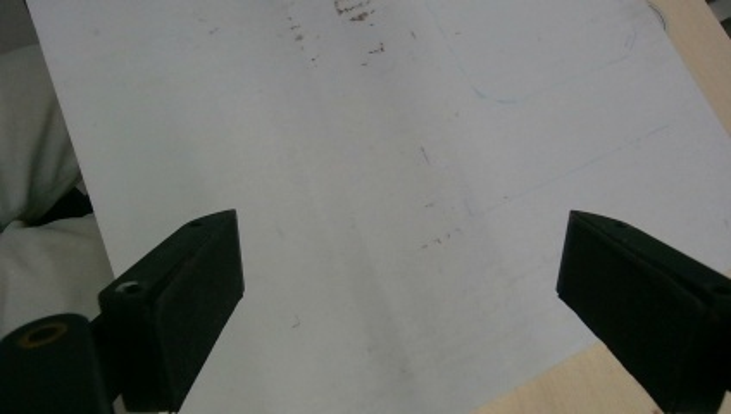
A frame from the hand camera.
Operator: What is the range offset of the spot at pixel (x=397, y=211) behind the spot at pixel (x=606, y=318)? Answer in a sentence.
Robot: My estimate is 201 millimetres.
Operator: How far is the spot at pixel (x=692, y=294) from where the picture was taken? Answer in a sentence.
Robot: It's 62 millimetres away.
Operator: What depth does the camera see the spot at pixel (x=493, y=366) at? Answer in a sentence.
Robot: Its depth is about 264 millimetres.
Operator: What distance is the spot at pixel (x=385, y=351) from the camera at? Tell me briefly.
Robot: Looks like 259 millimetres.
Operator: How far away from the viewer does the spot at pixel (x=600, y=102) sit? Answer in a sentence.
Robot: I'd say 319 millimetres.
Operator: What's the distance from my viewpoint to the spot at pixel (x=252, y=214)? Answer in a sentence.
Robot: It's roughly 270 millimetres from the lens.
